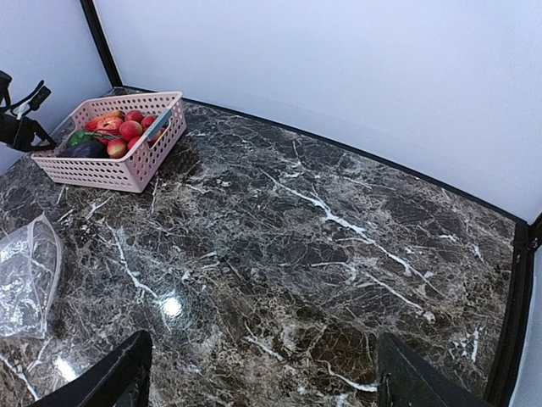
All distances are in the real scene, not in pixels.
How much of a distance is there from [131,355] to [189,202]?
37.3 centimetres

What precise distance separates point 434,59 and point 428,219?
0.23 m

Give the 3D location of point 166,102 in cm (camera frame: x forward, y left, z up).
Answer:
(54.1, 19.6, 20.6)

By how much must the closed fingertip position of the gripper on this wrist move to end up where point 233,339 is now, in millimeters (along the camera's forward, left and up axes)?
(203, 33, -98)

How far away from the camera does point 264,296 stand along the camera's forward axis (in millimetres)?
328

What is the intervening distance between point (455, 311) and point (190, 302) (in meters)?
0.32

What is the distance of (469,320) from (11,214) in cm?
84.8

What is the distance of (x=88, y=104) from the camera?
0.58 m

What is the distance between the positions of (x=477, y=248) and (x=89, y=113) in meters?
0.81

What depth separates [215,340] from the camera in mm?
297

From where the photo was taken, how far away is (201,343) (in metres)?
0.29

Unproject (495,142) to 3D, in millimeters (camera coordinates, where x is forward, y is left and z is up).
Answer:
(328, -344, 92)

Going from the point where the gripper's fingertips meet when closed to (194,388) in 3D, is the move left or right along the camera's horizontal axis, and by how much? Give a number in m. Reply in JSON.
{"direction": "left", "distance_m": 0.074}

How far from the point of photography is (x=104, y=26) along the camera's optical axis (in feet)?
2.31

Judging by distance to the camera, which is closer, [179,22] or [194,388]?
[194,388]

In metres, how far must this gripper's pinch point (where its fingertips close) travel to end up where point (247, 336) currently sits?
0.23

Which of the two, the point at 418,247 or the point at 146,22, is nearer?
the point at 418,247

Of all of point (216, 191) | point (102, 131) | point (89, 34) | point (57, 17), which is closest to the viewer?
point (216, 191)

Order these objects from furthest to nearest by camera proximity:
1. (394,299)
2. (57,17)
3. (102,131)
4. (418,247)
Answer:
(57,17), (102,131), (418,247), (394,299)

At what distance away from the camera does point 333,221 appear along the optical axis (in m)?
0.39

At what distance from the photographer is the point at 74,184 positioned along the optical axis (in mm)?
501

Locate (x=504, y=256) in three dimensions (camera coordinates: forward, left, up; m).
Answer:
(0.310, -0.344, -0.075)

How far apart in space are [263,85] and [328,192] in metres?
0.26

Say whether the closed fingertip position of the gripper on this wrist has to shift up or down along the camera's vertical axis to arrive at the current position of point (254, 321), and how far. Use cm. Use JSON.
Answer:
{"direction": "down", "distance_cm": 8.0}

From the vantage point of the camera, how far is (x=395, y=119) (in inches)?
16.54

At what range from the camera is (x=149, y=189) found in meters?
0.47

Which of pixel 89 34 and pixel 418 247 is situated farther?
pixel 89 34
